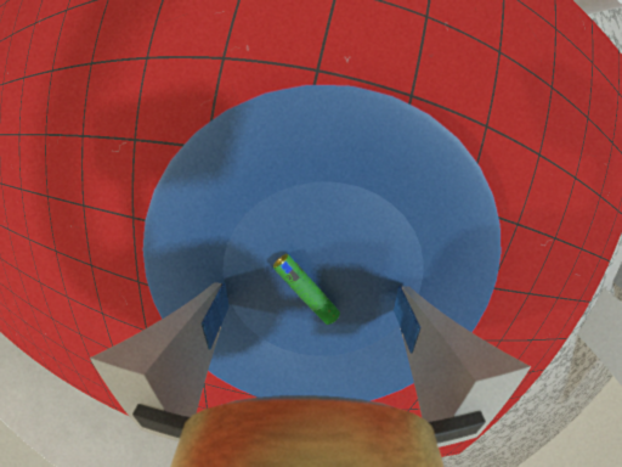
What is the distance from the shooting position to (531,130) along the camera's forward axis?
0.109 m

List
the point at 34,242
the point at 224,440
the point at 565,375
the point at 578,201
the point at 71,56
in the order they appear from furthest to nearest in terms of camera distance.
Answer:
the point at 565,375, the point at 34,242, the point at 578,201, the point at 71,56, the point at 224,440

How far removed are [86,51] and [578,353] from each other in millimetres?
2728

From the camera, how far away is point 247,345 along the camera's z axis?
0.505 ft

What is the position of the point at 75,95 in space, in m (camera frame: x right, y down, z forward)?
(-0.143, -0.084, 0.104)

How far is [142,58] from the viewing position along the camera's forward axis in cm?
10.0

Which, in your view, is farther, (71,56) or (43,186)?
(43,186)

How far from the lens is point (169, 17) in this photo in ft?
0.304

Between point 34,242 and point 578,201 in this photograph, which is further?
point 34,242

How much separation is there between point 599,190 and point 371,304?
0.200 metres

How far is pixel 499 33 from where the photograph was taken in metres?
0.090

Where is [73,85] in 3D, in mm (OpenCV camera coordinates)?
(-146, -91, 101)

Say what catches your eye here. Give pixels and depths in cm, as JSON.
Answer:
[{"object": "battery", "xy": [306, 288], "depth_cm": 13.0}, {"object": "plate", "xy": [338, 220], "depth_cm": 12.7}]

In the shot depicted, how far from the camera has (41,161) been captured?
118mm

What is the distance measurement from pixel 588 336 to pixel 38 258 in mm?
2355

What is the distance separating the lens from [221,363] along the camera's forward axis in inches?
5.97

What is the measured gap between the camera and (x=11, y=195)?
0.126 m

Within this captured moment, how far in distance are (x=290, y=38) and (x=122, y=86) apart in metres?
0.094
